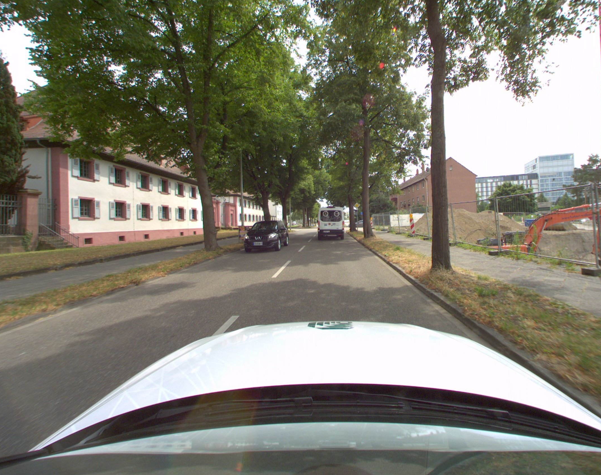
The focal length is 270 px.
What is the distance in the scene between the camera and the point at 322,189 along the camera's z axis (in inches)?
2337

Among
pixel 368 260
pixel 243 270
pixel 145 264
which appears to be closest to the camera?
pixel 243 270

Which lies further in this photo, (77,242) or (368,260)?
(77,242)

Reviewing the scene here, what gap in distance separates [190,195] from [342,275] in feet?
111

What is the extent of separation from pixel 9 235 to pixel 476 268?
23.7 meters

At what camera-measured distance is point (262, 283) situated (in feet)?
22.3

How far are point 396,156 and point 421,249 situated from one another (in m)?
8.88

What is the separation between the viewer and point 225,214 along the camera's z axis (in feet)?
166

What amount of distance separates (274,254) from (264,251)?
81.9 inches

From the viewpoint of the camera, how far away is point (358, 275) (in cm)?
735

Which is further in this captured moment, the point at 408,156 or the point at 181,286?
the point at 408,156

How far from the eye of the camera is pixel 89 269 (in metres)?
9.87

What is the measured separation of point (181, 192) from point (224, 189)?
8049mm

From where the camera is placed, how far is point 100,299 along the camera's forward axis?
6388mm

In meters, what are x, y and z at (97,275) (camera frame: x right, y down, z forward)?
(-5.79, 1.06, 8.58)

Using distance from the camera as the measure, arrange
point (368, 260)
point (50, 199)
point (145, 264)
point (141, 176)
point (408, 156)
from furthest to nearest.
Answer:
1. point (141, 176)
2. point (50, 199)
3. point (408, 156)
4. point (145, 264)
5. point (368, 260)

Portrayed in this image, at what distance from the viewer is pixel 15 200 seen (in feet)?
59.3

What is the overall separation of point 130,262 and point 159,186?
71.0 ft

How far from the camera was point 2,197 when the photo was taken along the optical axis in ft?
56.3

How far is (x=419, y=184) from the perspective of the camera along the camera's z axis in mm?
54702

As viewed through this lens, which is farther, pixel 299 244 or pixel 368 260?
pixel 299 244

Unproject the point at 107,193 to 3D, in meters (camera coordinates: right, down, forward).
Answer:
(-15.60, -3.67, 23.73)

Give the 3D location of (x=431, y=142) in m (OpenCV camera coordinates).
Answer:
(3.13, -2.22, 6.05)
